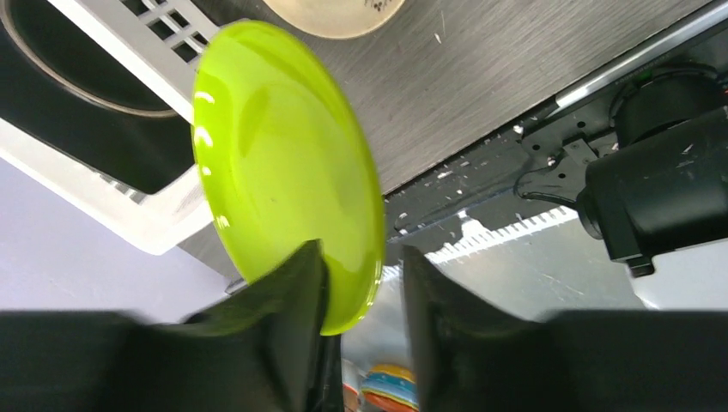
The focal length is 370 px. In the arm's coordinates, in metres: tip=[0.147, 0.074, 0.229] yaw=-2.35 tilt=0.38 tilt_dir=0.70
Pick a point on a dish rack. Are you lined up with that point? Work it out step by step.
Dish rack: pixel (155, 33)
Spot straight below the gripper: (361, 243)
Error right in the image ≈ -0.192 m
Error up in the image ≈ 0.014 m
Image right, in the arm's axes = (cos(yaw), sin(yaw)) = (cos(-2.35), sin(-2.35)) = (-0.703, -0.711)
Image up, in the arm's axes = (-sin(yaw), cos(yaw)) = (0.711, -0.703)
Move = error right × image right + error up × image up = -0.192 × (-0.703, -0.711) + 0.014 × (0.711, -0.703) = (0.145, 0.127) m
Goal = tip + move = (0.147, 0.074) + (0.145, 0.127) = (0.292, 0.201) m
Length of the move = √(0.145² + 0.127²) = 0.193 m
Lined up (within 0.02 m)? 0.193 ≥ 0.02, so no
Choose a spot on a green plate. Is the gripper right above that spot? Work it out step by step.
Green plate: pixel (282, 149)
Spot straight below the gripper: (361, 243)
Error right in the image ≈ -0.057 m
Error up in the image ≈ 0.004 m
Image right, in the arm's axes = (cos(yaw), sin(yaw)) = (cos(-2.35), sin(-2.35)) = (-0.703, -0.711)
Image up, in the arm's axes = (-sin(yaw), cos(yaw)) = (0.711, -0.703)
Move = error right × image right + error up × image up = -0.057 × (-0.703, -0.711) + 0.004 × (0.711, -0.703) = (0.043, 0.038) m
Goal = tip + move = (0.147, 0.074) + (0.043, 0.038) = (0.190, 0.112) m
Length of the move = √(0.043² + 0.038²) = 0.057 m
Lined up (within 0.02 m)? 0.057 ≥ 0.02, so no
